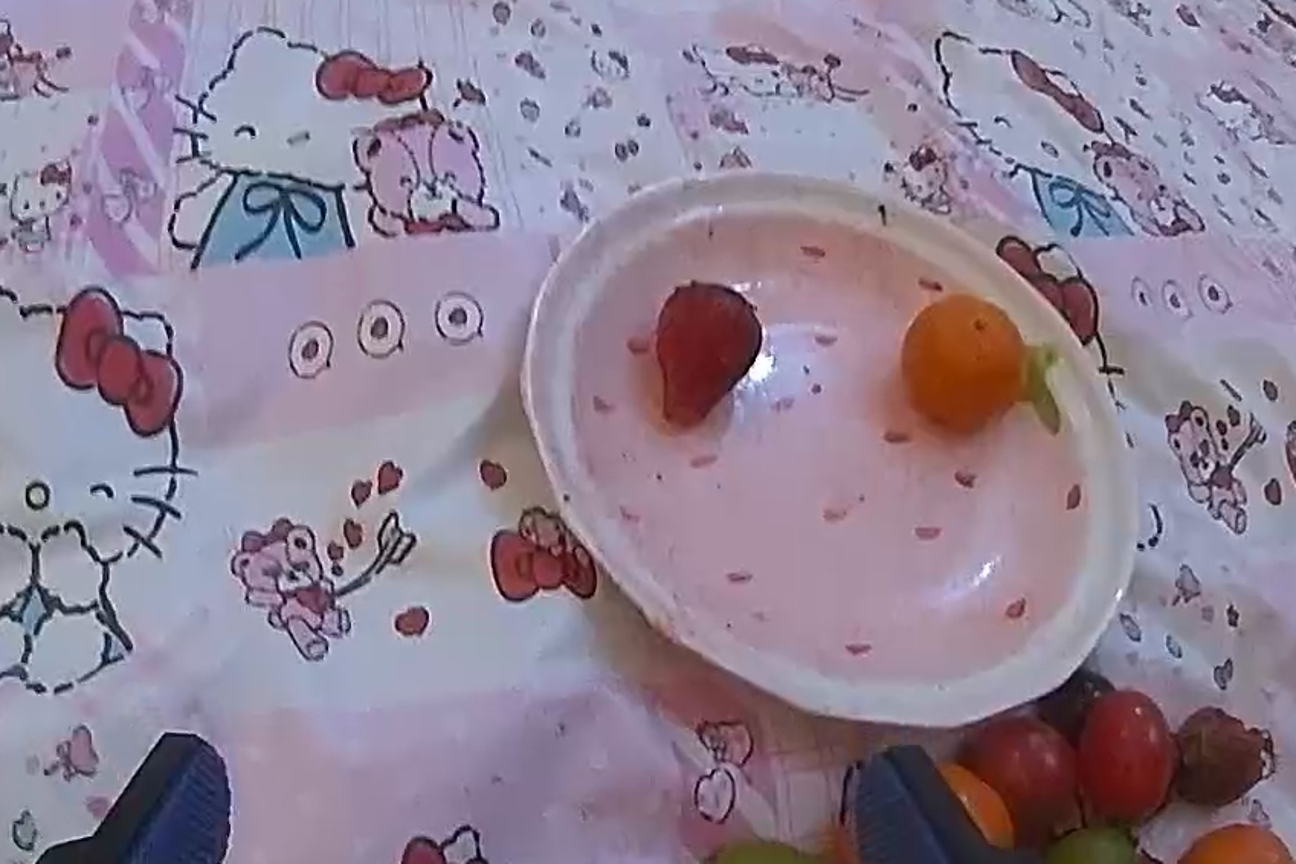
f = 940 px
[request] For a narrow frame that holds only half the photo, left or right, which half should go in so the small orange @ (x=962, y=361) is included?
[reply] right
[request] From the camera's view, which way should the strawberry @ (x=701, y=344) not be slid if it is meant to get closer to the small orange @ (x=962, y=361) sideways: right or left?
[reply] left
